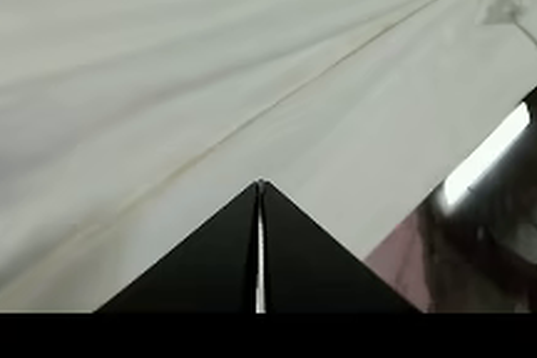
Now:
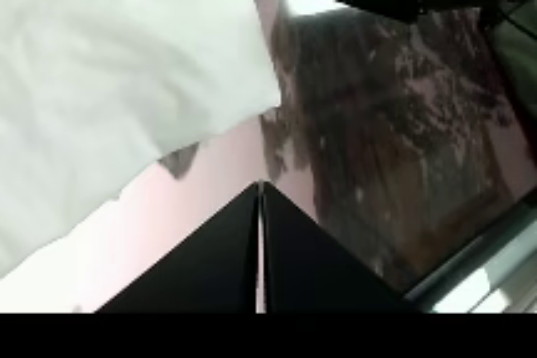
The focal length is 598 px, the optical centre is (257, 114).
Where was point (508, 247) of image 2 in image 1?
out of view
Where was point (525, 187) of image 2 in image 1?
out of view
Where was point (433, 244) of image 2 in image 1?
out of view
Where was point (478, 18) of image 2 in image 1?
out of view
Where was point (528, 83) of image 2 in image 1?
out of view
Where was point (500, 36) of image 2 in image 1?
out of view
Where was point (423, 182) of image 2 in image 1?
out of view
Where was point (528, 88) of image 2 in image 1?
out of view
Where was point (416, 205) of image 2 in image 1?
out of view
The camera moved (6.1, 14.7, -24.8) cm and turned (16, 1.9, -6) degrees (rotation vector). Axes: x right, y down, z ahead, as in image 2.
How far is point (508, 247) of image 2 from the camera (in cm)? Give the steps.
Same point in image 1: out of view, so can't triangulate
Depth by eye ≈ 83.7 cm
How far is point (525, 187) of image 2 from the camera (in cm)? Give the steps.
Same point in image 1: out of view, so can't triangulate
Depth by eye ≈ 88.6 cm
